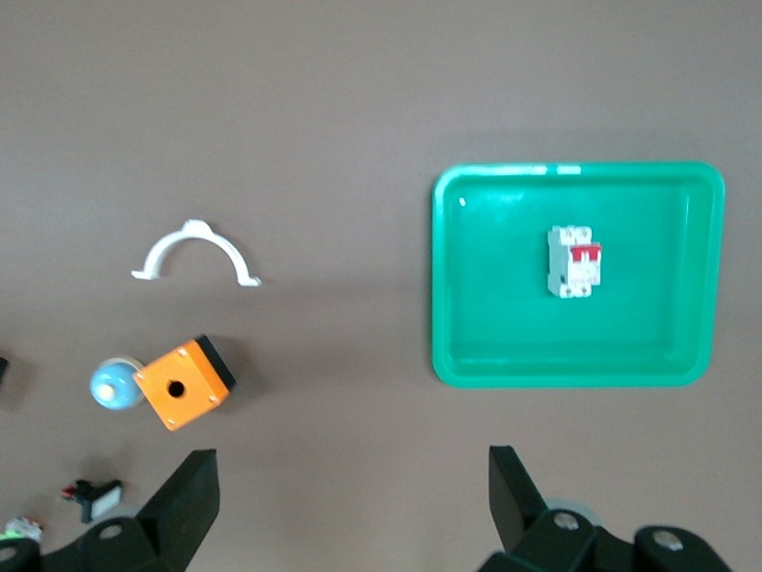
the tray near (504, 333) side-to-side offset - 16cm to the right.
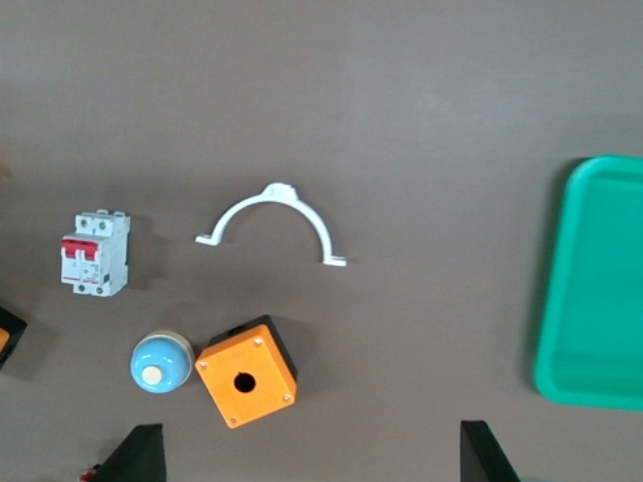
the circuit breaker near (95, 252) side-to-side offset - 21cm to the left.
